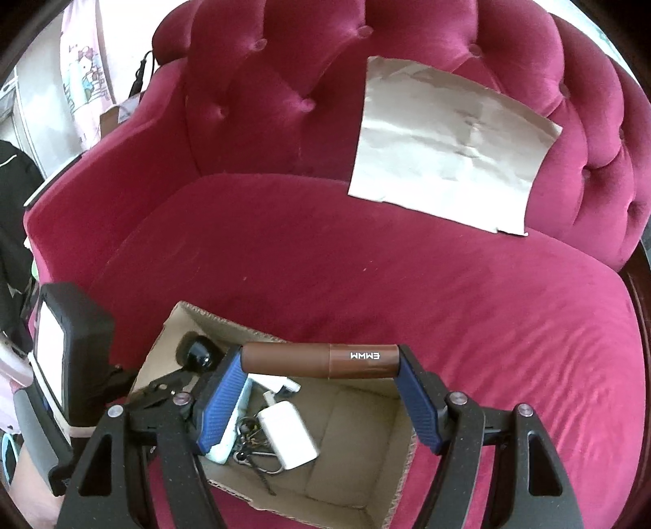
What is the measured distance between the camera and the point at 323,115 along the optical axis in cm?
35.4

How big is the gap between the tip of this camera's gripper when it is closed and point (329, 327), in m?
0.123

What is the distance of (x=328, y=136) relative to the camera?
0.375 m

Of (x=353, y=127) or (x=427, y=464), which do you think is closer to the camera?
(x=427, y=464)

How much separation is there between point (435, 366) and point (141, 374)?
0.268 metres

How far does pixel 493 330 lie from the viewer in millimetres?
230

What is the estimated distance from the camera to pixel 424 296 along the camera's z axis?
26.4 cm

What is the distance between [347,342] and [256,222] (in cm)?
22.3

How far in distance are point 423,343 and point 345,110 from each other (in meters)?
0.358

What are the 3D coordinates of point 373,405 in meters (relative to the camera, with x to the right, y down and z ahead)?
(0.046, 0.110, 0.200)

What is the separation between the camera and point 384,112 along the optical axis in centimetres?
30.4

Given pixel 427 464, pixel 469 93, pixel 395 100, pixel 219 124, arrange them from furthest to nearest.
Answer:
pixel 219 124 > pixel 395 100 > pixel 469 93 > pixel 427 464

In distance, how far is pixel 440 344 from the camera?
0.230m

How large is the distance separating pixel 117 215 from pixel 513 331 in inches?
25.46

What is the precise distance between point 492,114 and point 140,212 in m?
0.631

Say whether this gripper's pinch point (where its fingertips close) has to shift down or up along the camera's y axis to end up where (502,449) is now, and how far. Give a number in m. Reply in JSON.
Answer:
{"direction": "down", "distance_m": 0.023}

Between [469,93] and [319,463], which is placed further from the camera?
[469,93]

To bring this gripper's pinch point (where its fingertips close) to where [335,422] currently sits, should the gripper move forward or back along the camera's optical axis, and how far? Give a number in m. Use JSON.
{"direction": "forward", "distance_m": 0.064}

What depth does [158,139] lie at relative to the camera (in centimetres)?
37.4

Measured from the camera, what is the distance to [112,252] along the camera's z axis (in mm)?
348

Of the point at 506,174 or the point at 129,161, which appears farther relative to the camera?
the point at 129,161

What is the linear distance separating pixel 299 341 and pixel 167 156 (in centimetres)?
48.0

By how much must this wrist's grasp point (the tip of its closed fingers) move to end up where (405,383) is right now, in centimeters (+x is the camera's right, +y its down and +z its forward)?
(3.4, 0.5, -3.6)

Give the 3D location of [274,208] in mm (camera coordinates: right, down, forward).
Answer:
(-73, -115, 372)

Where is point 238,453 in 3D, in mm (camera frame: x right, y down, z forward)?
(-72, 150, 173)

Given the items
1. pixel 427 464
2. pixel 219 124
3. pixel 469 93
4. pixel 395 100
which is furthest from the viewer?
pixel 219 124

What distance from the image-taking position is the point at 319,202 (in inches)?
14.64
